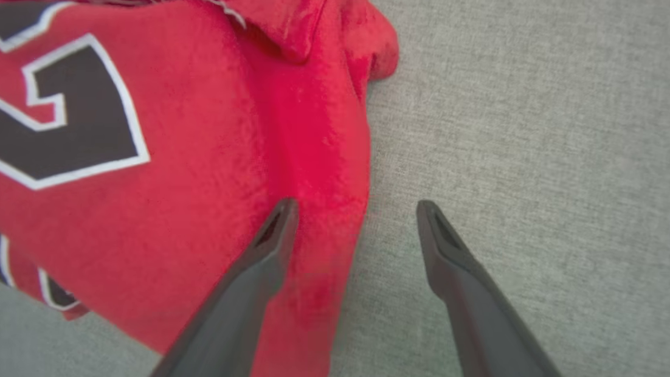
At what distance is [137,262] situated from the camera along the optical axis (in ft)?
0.315

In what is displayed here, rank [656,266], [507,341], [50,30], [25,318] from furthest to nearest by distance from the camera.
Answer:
[25,318]
[656,266]
[50,30]
[507,341]

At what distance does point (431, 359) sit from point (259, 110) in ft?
0.386

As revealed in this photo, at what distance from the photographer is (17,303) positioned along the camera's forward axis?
17.2 centimetres

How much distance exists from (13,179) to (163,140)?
0.135 feet

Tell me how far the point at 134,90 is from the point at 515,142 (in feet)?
0.465

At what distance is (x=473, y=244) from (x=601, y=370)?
66mm

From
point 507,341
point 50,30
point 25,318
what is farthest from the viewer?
point 25,318

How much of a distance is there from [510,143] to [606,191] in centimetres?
4.1

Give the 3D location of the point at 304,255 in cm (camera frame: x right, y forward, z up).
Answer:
(-1.1, 10.9, -2.4)

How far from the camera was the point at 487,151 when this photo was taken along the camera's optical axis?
0.123m

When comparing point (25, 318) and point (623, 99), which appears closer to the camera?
point (623, 99)

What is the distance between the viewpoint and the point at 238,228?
10.3cm

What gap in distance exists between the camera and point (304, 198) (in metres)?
0.112

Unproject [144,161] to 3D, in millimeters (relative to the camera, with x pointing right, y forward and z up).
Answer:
(-60, 95, 9)

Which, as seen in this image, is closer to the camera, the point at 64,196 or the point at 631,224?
the point at 64,196

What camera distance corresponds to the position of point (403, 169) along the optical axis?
12.9 cm

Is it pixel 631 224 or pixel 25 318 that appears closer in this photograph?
pixel 631 224

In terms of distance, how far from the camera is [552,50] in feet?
0.406

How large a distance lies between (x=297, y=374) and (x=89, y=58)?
0.419 feet

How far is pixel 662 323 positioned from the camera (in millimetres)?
104

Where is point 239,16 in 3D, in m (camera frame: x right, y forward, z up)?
(-0.031, 0.096, 0.057)

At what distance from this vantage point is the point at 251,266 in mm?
78
